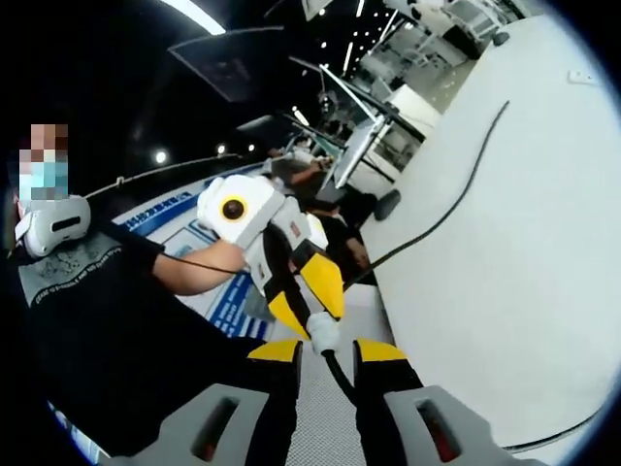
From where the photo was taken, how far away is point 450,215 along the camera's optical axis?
292 mm

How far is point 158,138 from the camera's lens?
62.96 inches

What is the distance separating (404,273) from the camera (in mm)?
337

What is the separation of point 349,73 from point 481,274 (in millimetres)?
5349

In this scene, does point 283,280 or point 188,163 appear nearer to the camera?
point 283,280

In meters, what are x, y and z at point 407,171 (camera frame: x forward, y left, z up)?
(0.535, -0.254, 0.205)

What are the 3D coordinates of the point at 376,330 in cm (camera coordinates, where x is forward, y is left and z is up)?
(32.1, -9.8, -15.3)

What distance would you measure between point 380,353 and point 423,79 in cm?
531.2

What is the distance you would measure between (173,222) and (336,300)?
6.318ft

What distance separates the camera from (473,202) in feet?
0.825

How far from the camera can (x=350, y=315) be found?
13.74 inches

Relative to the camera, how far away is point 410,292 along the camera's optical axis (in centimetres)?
29.4

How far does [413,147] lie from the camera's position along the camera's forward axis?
2206mm

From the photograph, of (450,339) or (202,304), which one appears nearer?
(450,339)

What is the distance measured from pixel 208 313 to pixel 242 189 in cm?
149.2

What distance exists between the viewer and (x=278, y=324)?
317 mm

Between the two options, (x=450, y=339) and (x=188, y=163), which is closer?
(x=450, y=339)
